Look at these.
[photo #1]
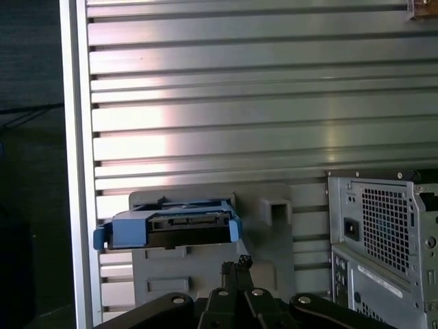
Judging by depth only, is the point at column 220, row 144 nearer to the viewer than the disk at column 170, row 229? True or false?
False
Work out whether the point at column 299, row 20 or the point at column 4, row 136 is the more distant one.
The point at column 4, row 136
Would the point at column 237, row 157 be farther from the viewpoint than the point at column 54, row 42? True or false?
False
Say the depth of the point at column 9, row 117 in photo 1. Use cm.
113 cm
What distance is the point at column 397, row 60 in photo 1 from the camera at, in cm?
38 cm
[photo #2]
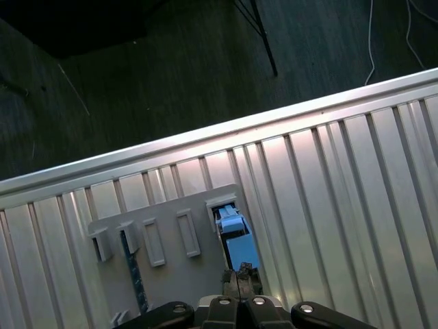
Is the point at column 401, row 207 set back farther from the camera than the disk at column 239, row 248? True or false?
True
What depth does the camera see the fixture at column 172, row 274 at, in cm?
35 cm
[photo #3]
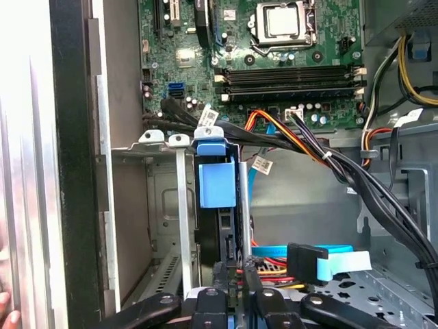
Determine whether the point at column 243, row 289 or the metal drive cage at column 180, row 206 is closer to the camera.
The point at column 243, row 289
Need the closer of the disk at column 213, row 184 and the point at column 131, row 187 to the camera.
The disk at column 213, row 184
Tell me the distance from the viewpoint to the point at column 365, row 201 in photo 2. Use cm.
37 cm
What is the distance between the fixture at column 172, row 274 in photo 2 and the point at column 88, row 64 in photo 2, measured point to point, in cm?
115 cm
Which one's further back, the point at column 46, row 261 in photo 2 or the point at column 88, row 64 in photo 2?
The point at column 88, row 64 in photo 2
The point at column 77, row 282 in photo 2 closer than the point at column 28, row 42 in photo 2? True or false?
True
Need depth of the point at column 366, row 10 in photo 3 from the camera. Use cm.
30 cm
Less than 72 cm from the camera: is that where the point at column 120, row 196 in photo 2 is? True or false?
True
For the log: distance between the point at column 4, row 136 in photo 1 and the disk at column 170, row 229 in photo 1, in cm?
133 cm
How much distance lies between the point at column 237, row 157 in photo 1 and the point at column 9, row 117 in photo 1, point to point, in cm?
121 cm
